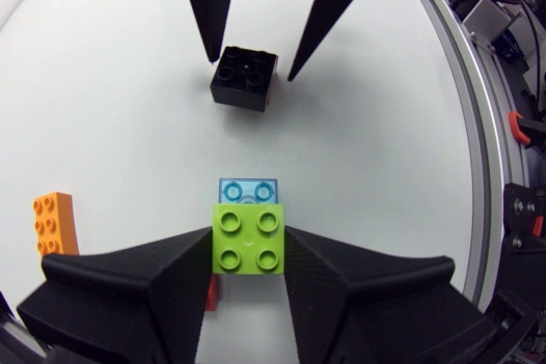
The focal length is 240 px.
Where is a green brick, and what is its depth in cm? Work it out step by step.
Pixel: (248, 239)
Edges: (248, 203), (248, 274)
Size in pixels = 274 - 203 = 71 px
Actual size ~ 3.3 cm
Depth = focal length * actual size / size in pixels = 240 * 3.3 / 71 = 11.2 cm
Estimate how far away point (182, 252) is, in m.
0.064
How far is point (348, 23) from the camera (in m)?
0.177
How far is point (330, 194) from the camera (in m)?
0.144
